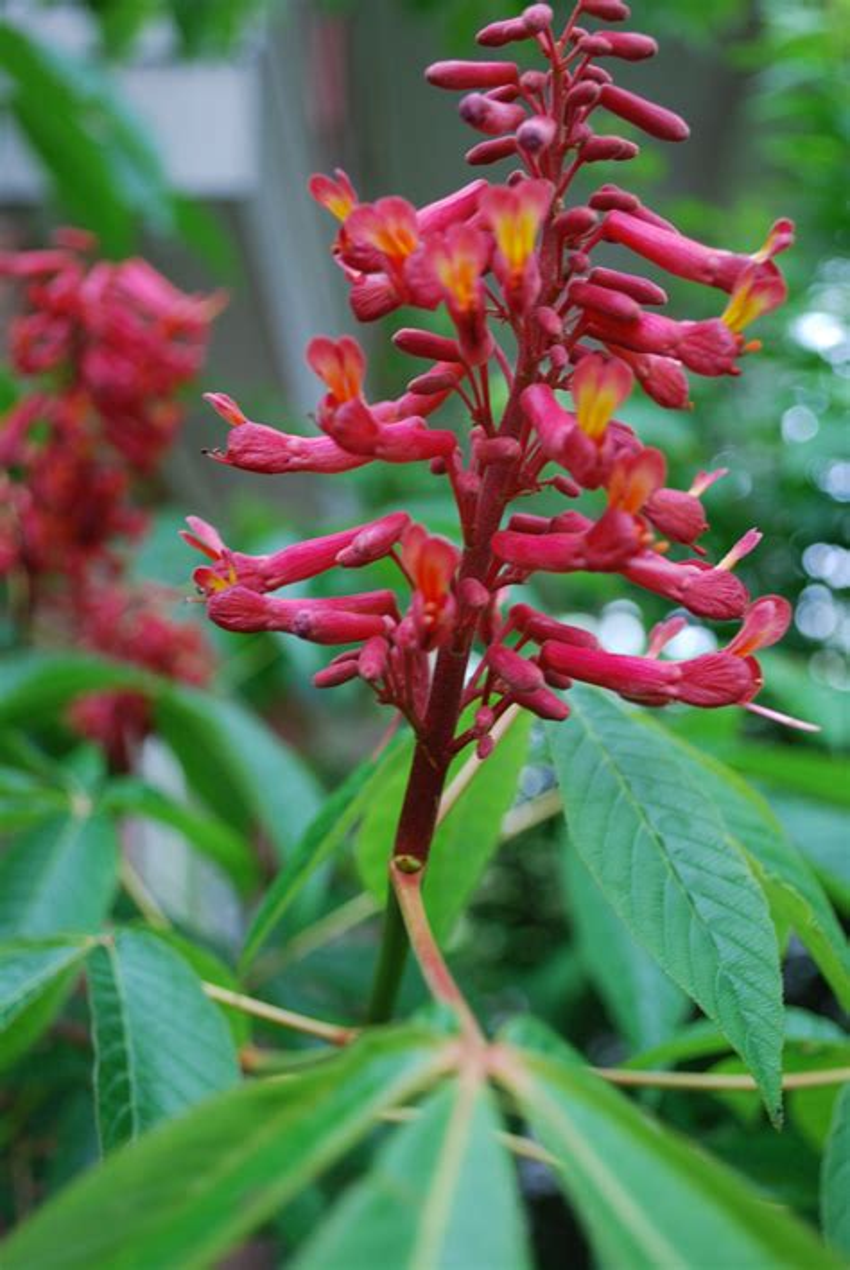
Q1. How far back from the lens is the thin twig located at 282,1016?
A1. I'd estimate 37 centimetres.

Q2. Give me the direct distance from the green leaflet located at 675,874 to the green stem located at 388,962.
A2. That's roughly 6 centimetres.

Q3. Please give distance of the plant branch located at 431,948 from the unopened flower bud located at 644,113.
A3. Close to 15 centimetres.

